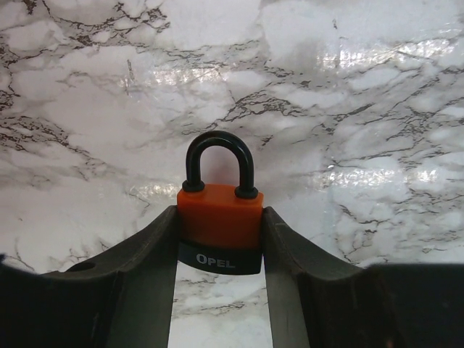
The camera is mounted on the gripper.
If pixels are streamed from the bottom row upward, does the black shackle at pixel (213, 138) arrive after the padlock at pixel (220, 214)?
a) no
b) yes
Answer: b
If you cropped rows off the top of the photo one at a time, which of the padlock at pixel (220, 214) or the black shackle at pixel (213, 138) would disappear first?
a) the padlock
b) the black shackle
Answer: b
